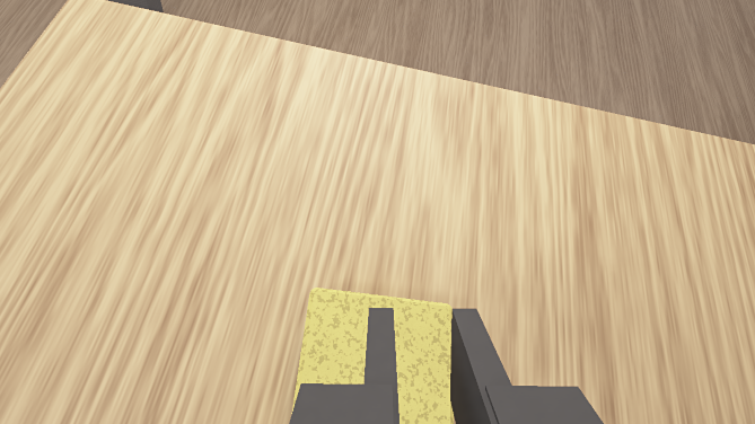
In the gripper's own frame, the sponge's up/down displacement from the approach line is 48 mm down.
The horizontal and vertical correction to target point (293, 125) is 64 mm to the left and 48 mm up.
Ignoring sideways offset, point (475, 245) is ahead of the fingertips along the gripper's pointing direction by 165 mm.
